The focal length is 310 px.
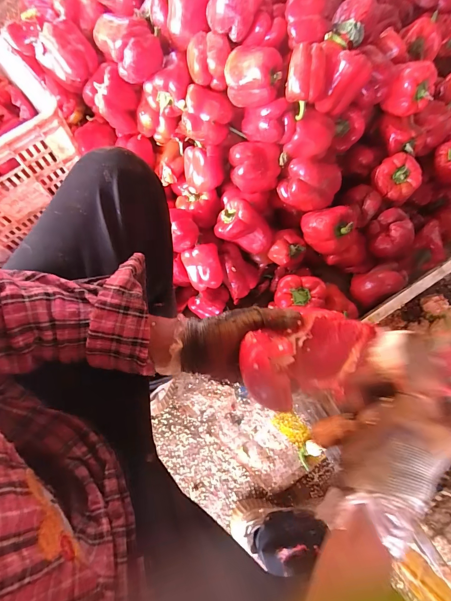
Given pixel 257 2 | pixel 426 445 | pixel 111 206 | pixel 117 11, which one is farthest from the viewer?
pixel 117 11

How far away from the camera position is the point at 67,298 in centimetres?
31.4

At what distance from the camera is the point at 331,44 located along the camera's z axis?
0.54 metres

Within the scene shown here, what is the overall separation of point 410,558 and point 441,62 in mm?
1351

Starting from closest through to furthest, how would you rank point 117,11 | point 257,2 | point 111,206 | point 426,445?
point 426,445 < point 111,206 < point 257,2 < point 117,11

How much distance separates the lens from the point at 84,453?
30.2 centimetres

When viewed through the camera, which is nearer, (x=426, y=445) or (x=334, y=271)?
(x=426, y=445)

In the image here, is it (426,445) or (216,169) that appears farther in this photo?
(216,169)

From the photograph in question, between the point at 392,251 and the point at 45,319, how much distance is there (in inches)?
25.46

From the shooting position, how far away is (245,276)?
2.313 feet

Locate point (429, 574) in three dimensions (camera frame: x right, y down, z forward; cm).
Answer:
(35.2, 47.2, 54.1)

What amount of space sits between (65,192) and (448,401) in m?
0.42

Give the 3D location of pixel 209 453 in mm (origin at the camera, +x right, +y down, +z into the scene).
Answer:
(-35, 341, 701)

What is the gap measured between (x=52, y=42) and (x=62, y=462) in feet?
2.50

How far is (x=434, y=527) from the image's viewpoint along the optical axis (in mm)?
522

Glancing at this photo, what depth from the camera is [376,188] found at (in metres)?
0.67

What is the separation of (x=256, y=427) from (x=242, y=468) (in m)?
0.09

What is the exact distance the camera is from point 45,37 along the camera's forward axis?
620mm

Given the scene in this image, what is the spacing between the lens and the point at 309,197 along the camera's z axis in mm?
638

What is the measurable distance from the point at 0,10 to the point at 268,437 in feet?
5.50

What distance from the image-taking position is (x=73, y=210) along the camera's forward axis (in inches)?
13.86

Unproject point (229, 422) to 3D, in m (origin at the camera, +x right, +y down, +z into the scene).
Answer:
(0.010, 0.276, 0.712)

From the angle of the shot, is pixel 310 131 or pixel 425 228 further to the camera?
pixel 425 228
